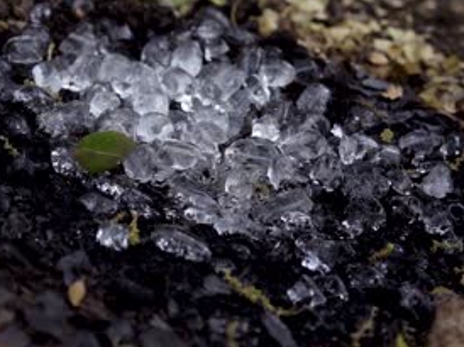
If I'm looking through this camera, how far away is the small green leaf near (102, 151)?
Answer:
I'd say 75.8 cm.
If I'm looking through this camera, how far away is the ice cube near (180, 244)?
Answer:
I'd say 71.5 cm.
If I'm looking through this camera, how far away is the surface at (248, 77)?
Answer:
I'd say 85.3 cm.
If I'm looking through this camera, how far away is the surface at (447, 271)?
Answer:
I'd say 74.1 cm.
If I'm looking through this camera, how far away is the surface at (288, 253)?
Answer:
I'd say 73.4 cm.
